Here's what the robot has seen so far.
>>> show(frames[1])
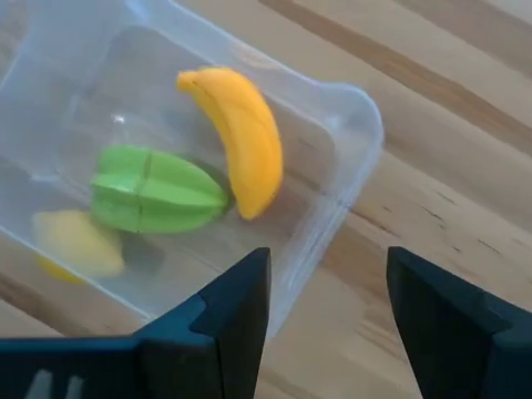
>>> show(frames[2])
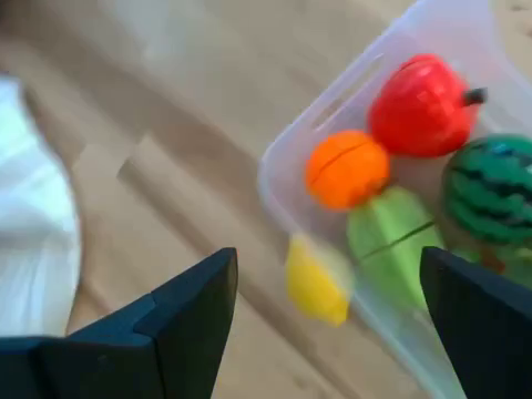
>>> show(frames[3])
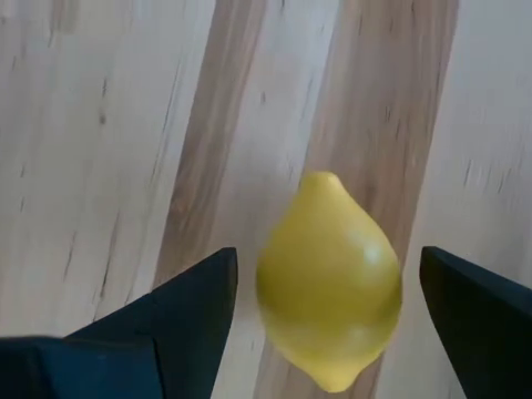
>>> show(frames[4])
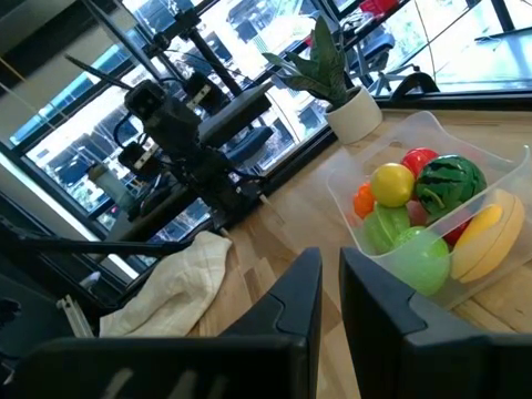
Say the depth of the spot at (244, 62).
3178mm

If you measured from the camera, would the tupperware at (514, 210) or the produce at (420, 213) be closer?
The tupperware

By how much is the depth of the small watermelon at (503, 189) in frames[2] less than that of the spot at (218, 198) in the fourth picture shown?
583mm

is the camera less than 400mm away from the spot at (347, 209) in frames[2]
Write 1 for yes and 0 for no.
1

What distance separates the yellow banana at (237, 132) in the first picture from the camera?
214mm

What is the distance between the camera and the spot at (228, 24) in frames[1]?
247mm

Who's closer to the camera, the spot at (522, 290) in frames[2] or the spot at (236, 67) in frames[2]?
The spot at (522, 290) in frames[2]

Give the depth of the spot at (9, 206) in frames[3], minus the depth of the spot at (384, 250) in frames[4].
-200mm

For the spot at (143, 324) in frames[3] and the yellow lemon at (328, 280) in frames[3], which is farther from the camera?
The yellow lemon at (328, 280) in frames[3]

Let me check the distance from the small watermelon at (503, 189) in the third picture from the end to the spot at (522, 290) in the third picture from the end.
120mm

